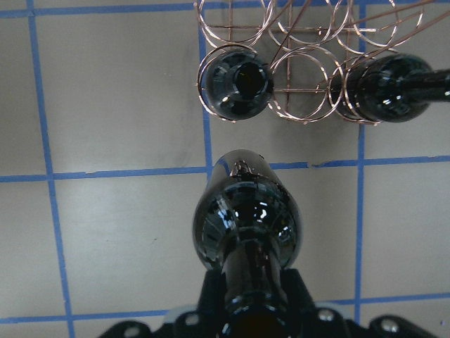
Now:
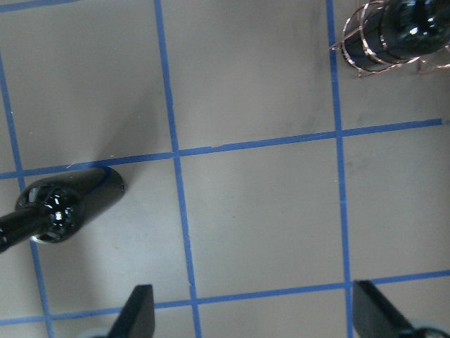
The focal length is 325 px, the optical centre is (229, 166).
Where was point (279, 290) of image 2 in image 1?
[150, 310]
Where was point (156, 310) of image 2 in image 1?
[32, 321]
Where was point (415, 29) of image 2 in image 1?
[226, 98]
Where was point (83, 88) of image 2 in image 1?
out of view
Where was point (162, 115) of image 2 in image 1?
[37, 138]
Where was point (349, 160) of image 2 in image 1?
hidden
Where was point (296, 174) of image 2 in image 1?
[167, 204]
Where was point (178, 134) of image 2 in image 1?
[52, 158]
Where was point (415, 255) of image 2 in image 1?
hidden
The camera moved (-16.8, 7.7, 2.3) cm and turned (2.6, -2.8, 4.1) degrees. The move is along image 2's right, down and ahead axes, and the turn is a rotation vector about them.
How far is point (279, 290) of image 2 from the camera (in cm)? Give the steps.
Match in image 1: (150, 310)
Lens distortion: small
Corrected for the turn = (150, 310) rotated by (-2.6, 2.8, -4.1) degrees = (176, 331)
Shift in x = 176 - 279 = -103 px
Pixels from centre = 176 - 229 = -53 px
Depth = (focal length × move right - pixels from centre × move ahead) / shift = (325 × (-16.8) - (-53) × 2.3) / (-103) = (-5460 - (-121.9)) / (-103) = -5338.1 / (-103) = 51.8 cm
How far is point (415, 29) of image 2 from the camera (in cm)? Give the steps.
Match in image 1: (226, 98)
Lens distortion: small
Corrected for the turn = (226, 98) rotated by (-2.6, 2.8, -4.1) degrees = (238, 113)
Shift in x = 238 - 415 = -177 px
Pixels from centre = 238 - 229 = 9 px
Depth = (focal length × move right - pixels from centre × move ahead) / shift = (325 × (-16.8) - 9 × 2.3) / (-177) = (-5460 - 20.7) / (-177) = -5480.7 / (-177) = 31.0 cm
